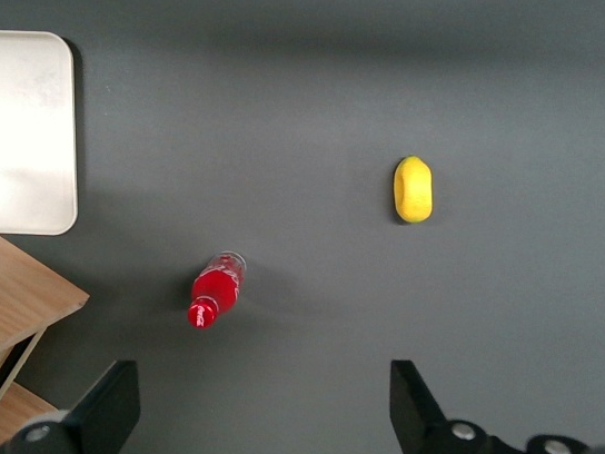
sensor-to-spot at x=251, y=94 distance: 22.5 inches.
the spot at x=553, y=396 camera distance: 25.6 inches.
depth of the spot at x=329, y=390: 25.0 inches.
